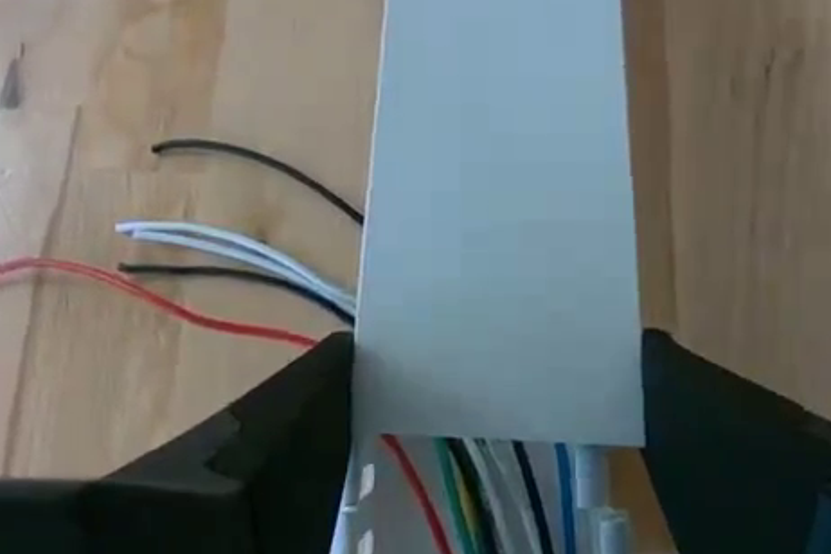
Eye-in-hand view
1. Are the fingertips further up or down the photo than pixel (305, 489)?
up
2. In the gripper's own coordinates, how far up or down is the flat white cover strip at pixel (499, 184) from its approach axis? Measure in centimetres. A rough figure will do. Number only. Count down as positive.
-3
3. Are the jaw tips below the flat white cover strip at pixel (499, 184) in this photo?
yes
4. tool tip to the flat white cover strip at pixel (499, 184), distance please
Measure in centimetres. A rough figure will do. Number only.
3
